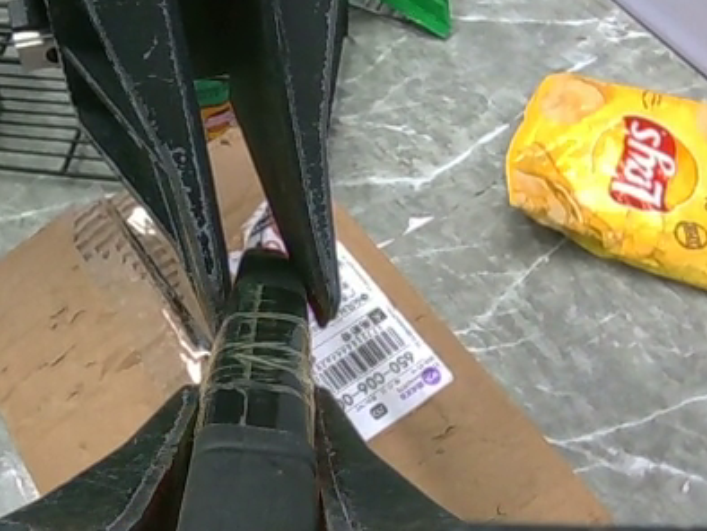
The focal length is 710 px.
Question: Which object lies further away from the lens, the spot at pixel <623, 99> or the spot at pixel <320, 131>? Return JSON.
Answer: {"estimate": "spot at pixel <623, 99>"}

Question: Camera distance of the spot at pixel <29, 341> in inches? A rough figure will do. Return JSON.
Answer: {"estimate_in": 12}

Question: What depth would a depth sensor at the camera report for the spot at pixel <279, 29> in inches? A rough figure will do. Return JSON.
Answer: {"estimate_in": 6}

Question: Estimate how far from the lens the spot at pixel <655, 332> is. Answer in inches. A rough figure will do. Return JSON.
Answer: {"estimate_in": 21}

Question: Estimate the real-world distance between the spot at pixel <623, 99> and the spot at pixel <29, 341>. Answer in inches. A rough figure will do. Return JSON.
Answer: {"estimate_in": 19}

Question: Which one's nearer, the spot at pixel <160, 402> or the spot at pixel <268, 76>? Return JSON.
Answer: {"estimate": "spot at pixel <268, 76>"}

